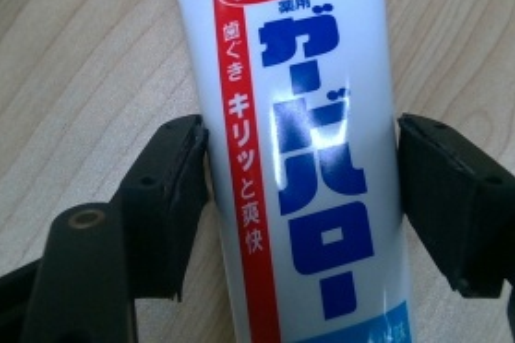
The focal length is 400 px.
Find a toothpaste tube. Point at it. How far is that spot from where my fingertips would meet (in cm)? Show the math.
Where the fingertips would meet: pixel (294, 129), depth ≈ 11.2 cm
Toothpaste tube: pixel (283, 8), depth ≈ 9.7 cm
Ahead = object depth - fingertip depth = 9.7 - 11.2 = -1.5 cm
Right of the fingertips ≈ -0.4 cm
Down from the fingertips ≈ -2.9 cm
Straight-line distance = √(ahead² + right² + down²) = √((-1.5)² + (-0.4)² + (-2.9)²) = 3.3 cm
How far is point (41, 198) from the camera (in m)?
0.112
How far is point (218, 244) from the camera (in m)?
0.114
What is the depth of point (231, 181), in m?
0.082
